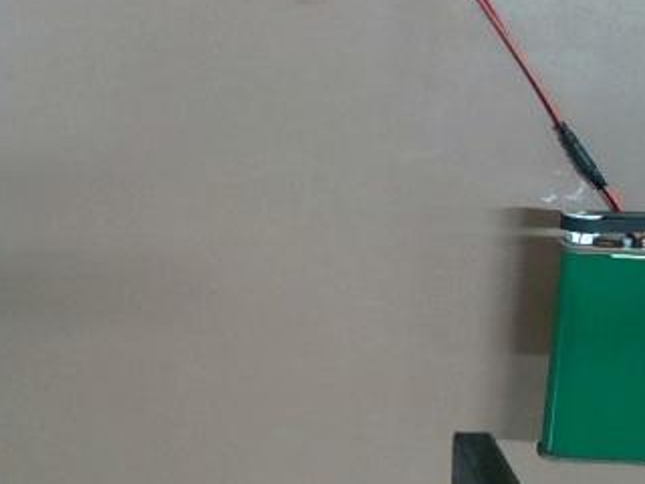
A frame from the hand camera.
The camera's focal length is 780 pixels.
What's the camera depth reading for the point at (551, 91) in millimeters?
594

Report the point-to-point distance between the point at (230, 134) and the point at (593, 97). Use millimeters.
277

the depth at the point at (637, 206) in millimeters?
618

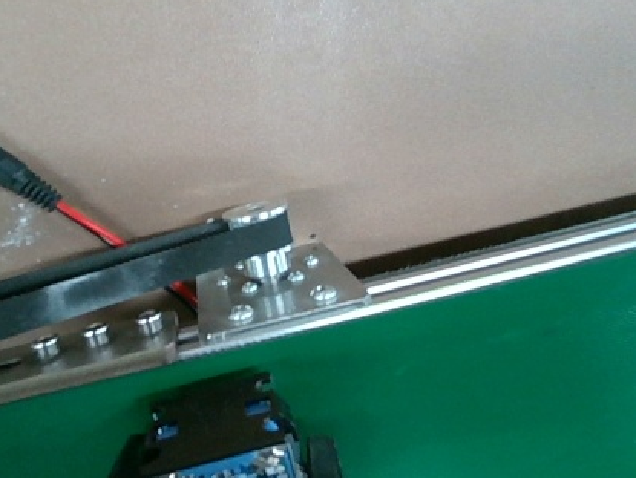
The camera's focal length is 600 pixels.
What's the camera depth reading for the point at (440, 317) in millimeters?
172

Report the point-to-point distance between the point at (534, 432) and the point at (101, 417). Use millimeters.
130

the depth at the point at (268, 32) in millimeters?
208

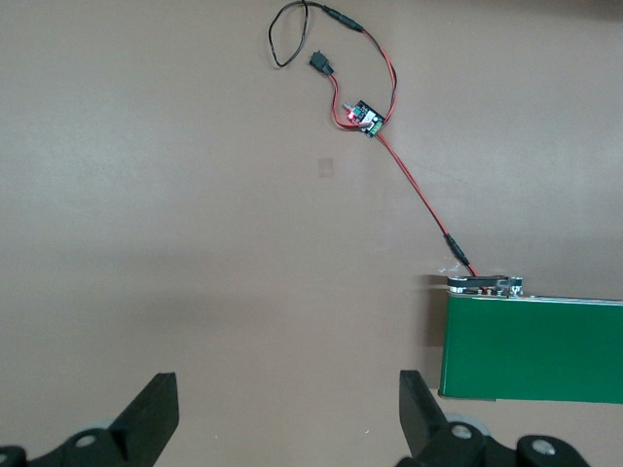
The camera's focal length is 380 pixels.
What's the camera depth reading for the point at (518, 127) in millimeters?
581

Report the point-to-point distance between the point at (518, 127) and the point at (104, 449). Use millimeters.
650

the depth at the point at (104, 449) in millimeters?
99

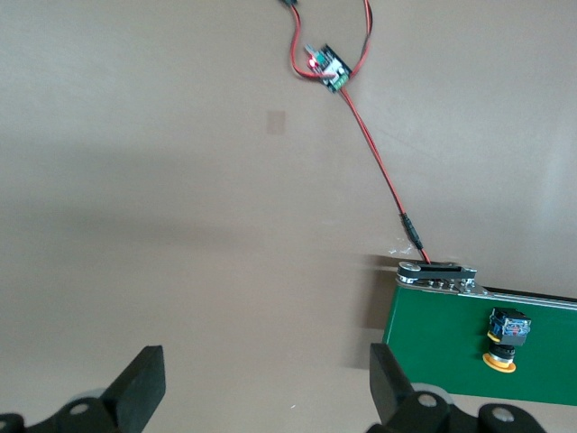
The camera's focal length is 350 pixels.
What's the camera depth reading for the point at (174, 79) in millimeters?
433

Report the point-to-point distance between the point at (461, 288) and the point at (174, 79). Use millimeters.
462

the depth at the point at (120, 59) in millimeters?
423

